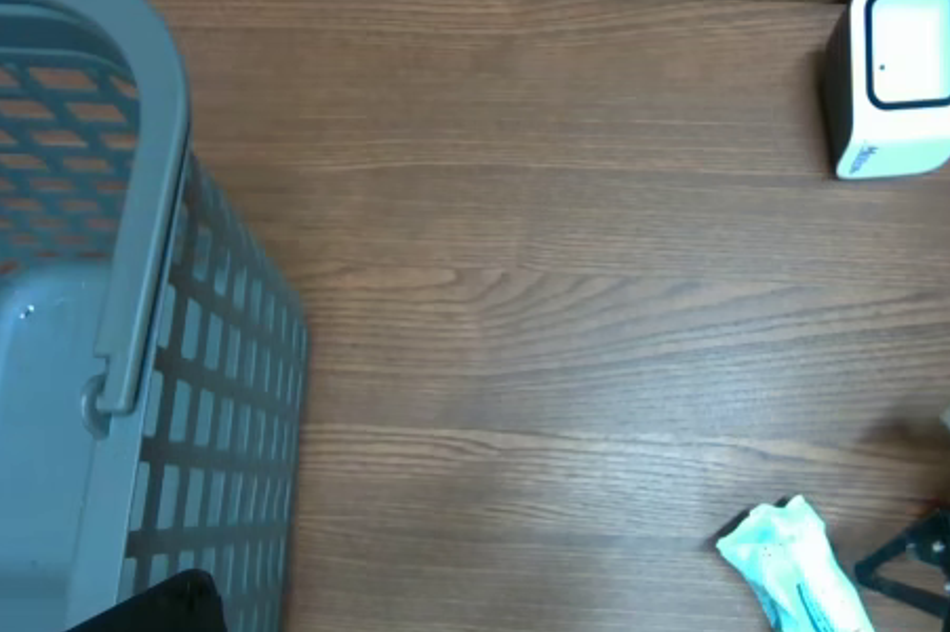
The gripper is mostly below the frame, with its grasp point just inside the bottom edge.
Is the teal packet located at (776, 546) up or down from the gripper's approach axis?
The gripper should go down.
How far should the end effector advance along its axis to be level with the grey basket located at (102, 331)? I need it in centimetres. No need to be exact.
13 cm forward.
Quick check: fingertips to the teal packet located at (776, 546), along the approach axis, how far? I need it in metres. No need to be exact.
0.29 m along the approach axis.
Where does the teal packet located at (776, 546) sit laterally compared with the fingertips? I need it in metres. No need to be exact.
That's 0.14 m to the right.
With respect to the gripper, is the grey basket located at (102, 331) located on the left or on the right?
Left, I think.
